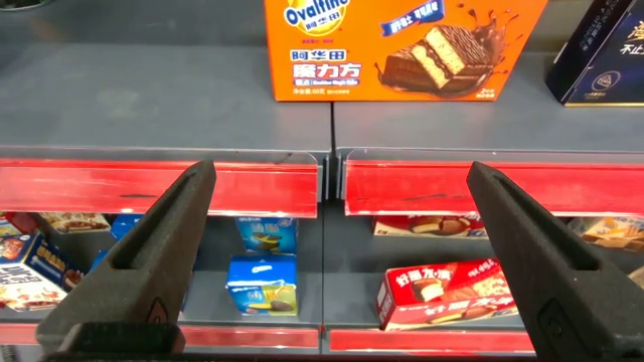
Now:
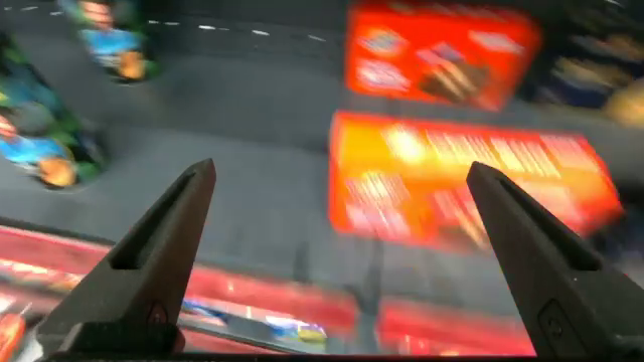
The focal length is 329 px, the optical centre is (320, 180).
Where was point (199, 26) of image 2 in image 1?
out of view
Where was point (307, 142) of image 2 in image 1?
[228, 36]
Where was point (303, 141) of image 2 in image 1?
[223, 36]
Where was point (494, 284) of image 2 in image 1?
[452, 118]
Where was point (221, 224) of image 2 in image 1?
[132, 113]
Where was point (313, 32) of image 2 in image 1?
out of view
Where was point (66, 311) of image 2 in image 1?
on the gripper
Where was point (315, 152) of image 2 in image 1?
[238, 43]
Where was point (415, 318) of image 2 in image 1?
[375, 161]
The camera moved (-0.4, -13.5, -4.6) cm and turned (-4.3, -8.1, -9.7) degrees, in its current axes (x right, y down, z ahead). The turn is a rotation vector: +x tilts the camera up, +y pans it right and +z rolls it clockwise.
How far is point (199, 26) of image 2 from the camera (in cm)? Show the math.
In image 1: out of view, so can't triangulate
Depth by eye ≈ 49.0 cm
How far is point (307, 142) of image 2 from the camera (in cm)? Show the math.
In image 1: (228, 36)
Lens distortion: small
Without the rotation = (228, 36) rotated by (4.3, 8.1, 9.7) degrees = (302, 0)
Disparity in y = 0 − 142 = -142 px
Pixels from centre = 0 − 180 = -180 px
Depth = (focal length × move down − pixels from centre × move ahead) / disparity = (329 × (-13.5) − (-180) × (-4.6)) / (-142) = (-4441.5 − 828) / (-142) = -5269.5 / (-142) = 37.1 cm
